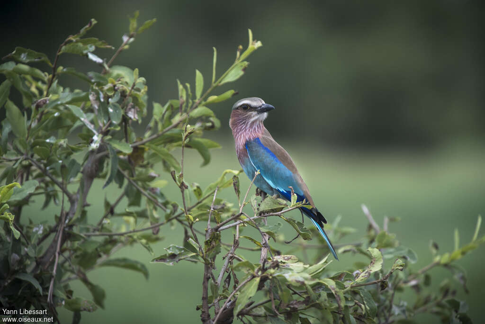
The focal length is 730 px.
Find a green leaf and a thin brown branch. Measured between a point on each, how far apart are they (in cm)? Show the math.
Green leaf: pixel (126, 265), depth ~ 116.3 cm
Thin brown branch: pixel (148, 227), depth ~ 113.0 cm
Gap in the image plane ~ 7.4 cm
Depth gap = 116.3 - 113.0 = 3.3 cm
Total distance = sqrt(gap in the image plane**2 + depth gap**2) = sqrt(7.4**2 + 3.3**2) = 8.1 cm
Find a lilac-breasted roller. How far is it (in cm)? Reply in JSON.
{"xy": [269, 158], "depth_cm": 113.4}
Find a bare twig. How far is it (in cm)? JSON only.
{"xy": [142, 190], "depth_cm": 112.1}
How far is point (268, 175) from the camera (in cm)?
111.4
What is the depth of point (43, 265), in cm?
105.7
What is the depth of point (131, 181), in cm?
110.3
